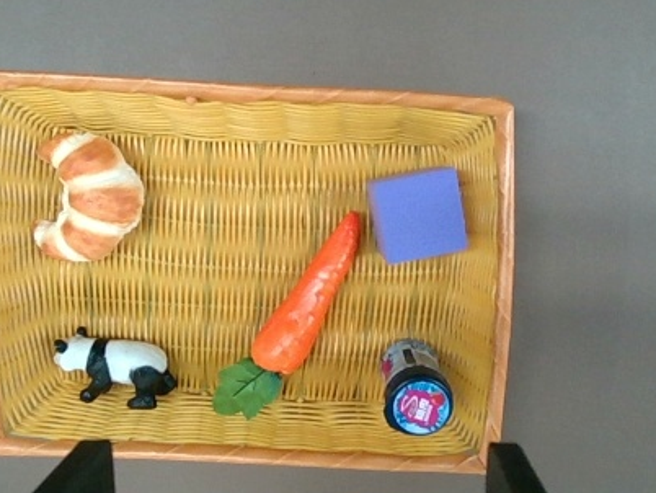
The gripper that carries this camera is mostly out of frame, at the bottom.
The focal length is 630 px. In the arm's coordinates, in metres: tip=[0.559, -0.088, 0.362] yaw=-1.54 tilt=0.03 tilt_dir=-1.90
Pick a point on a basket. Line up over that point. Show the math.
Basket: pixel (253, 172)
Going straight down, the gripper lands at: (315, 279)
Offset right in the picture ≈ -0.048 m
Offset up in the picture ≈ 0.085 m
Picture right, in the arm's axes = (cos(yaw), sin(yaw)) = (cos(-1.54), sin(-1.54)) = (0.031, -1.000)
Picture up, in the arm's axes = (-sin(yaw), cos(yaw)) = (1.000, 0.031)
Move = offset right × picture right + offset up × picture up = -0.048 × (0.031, -1.000) + 0.085 × (1.000, 0.031) = (0.084, 0.051) m
Goal = tip + move = (0.559, -0.088) + (0.084, 0.051) = (0.643, -0.037) m
Distance to move = √(0.084² + 0.051²) = 0.098 m
Lined up to begin with (within 0.02 m)? 0.098 ≥ 0.02, so no
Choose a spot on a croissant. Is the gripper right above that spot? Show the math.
Croissant: pixel (100, 213)
Going straight down, the gripper lands at: (315, 279)
Offset right in the picture ≈ -0.156 m
Offset up in the picture ≈ 0.057 m
Picture right, in the arm's axes = (cos(yaw), sin(yaw)) = (cos(-1.54), sin(-1.54)) = (0.031, -1.000)
Picture up, in the arm's axes = (-sin(yaw), cos(yaw)) = (1.000, 0.031)
Move = offset right × picture right + offset up × picture up = -0.156 × (0.031, -1.000) + 0.057 × (1.000, 0.031) = (0.052, 0.158) m
Goal = tip + move = (0.559, -0.088) + (0.052, 0.158) = (0.611, 0.070) m
Distance to move = √(0.052² + 0.158²) = 0.166 m
Lined up (within 0.02 m)? 0.166 ≥ 0.02, so no
